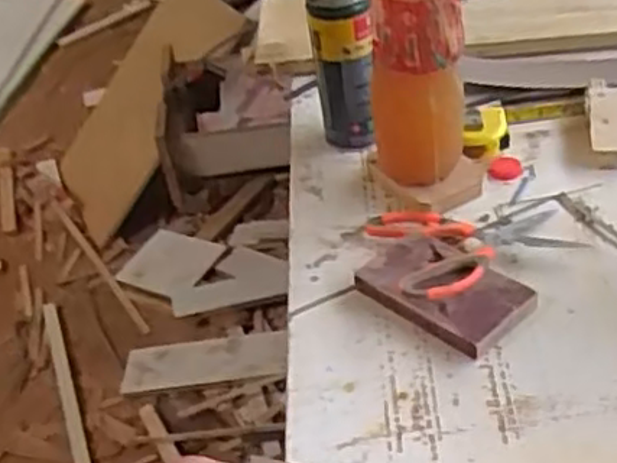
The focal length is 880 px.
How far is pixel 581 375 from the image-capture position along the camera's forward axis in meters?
0.646

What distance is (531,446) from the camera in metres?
0.607

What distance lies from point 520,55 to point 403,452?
1.905 ft

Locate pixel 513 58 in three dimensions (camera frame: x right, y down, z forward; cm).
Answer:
(24.2, -20.2, 103.8)

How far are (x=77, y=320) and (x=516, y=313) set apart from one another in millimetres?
1459

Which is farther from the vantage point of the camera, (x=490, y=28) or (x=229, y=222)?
(x=229, y=222)

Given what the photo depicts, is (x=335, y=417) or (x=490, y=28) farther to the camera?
(x=490, y=28)

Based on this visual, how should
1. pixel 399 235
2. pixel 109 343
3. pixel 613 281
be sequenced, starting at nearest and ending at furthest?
pixel 613 281 < pixel 399 235 < pixel 109 343

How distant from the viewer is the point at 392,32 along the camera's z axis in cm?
75.4

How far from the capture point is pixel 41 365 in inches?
73.35

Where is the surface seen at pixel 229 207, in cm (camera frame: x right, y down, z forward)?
(-18.7, -5.4, 219.4)

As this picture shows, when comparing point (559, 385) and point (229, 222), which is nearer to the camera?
point (559, 385)

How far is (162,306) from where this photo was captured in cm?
194.4

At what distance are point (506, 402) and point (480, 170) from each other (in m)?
0.302

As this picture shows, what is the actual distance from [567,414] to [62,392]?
1337 mm

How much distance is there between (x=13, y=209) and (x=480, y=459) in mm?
1955

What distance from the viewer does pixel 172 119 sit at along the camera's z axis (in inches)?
64.53

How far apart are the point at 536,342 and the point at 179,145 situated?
3.432ft

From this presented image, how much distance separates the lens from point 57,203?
2239 mm

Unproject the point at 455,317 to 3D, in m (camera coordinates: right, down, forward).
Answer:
(0.118, 0.069, 0.696)

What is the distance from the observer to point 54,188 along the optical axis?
231.8cm

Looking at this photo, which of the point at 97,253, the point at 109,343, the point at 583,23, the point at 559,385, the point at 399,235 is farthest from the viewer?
the point at 97,253

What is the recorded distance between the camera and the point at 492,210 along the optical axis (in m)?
0.826
